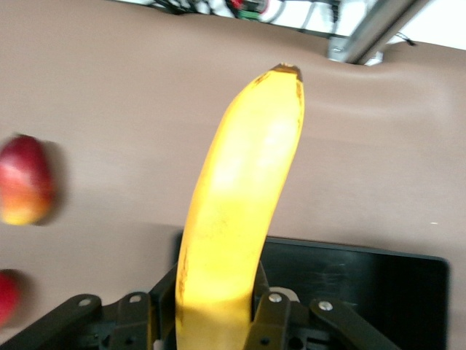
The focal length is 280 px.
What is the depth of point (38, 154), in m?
0.377
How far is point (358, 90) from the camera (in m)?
0.437
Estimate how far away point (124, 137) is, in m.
0.421
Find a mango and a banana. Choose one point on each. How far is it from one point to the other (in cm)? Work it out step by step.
Mango: pixel (25, 179), depth ≈ 36.1 cm
Banana: pixel (240, 189), depth ≈ 11.8 cm
Gap across the image ≈ 27.3 cm
Depth gap = 36.1 - 11.8 = 24.3 cm
Total distance = sqrt(gap across the image^2 + depth gap^2) = sqrt(27.3^2 + 24.3^2) = 36.5 cm
